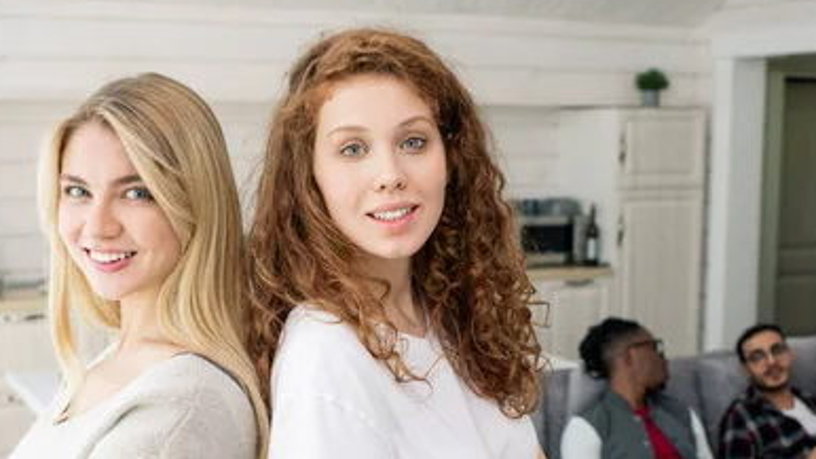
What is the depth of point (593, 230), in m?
7.059
